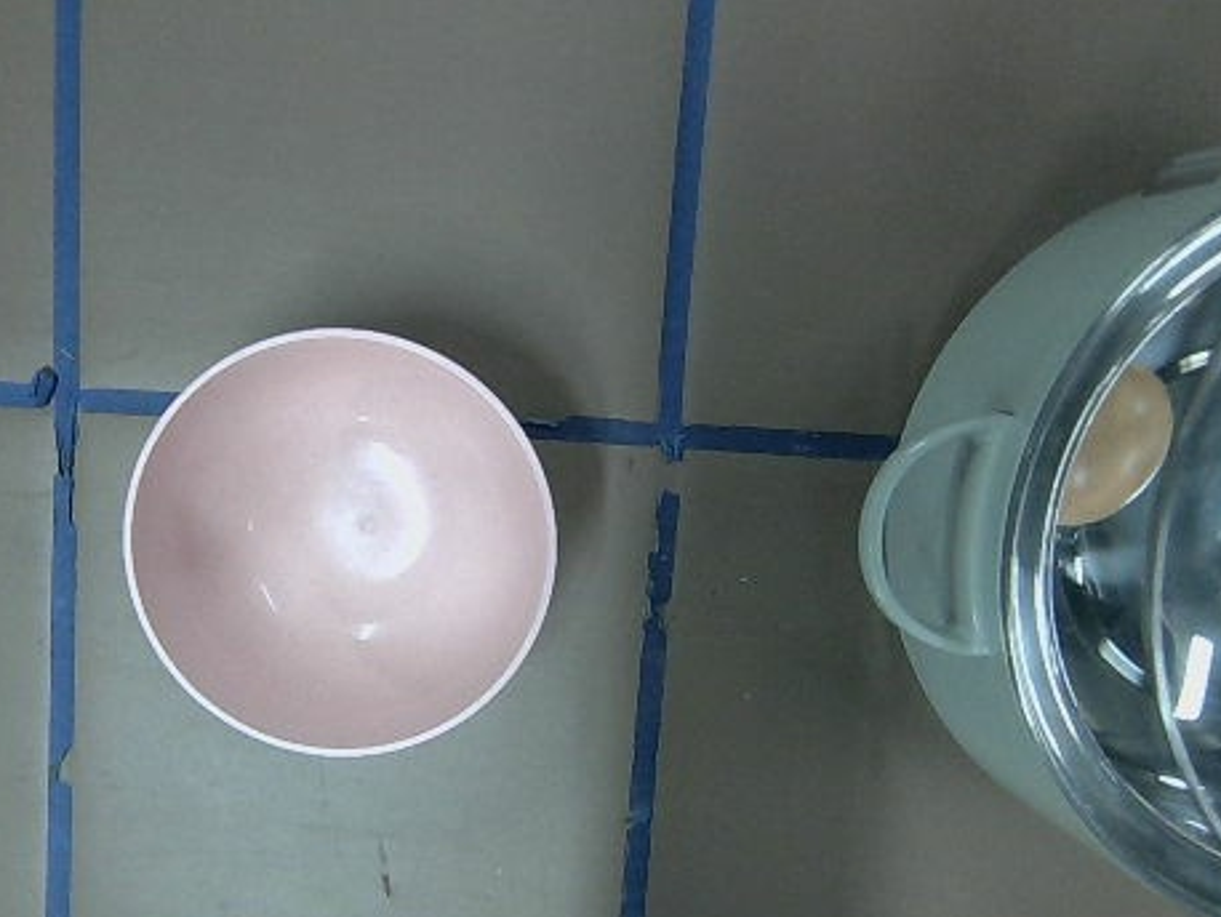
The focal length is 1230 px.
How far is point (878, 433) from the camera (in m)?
0.477
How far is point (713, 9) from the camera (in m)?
0.458
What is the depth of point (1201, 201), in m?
0.347
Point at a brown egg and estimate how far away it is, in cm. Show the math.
Pixel: (1129, 438)
Opposite edges: (1085, 523), (1157, 380)
Size in pixels = √((1157 - 1085)² + (523 - 380)²) = 160 px
Physical size ≈ 5.2 cm
Distance = focal length × physical size / size in pixels = 1230 × 5.2 / 160 = 40.0 cm
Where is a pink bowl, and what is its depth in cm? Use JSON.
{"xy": [339, 523], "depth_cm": 48.2}
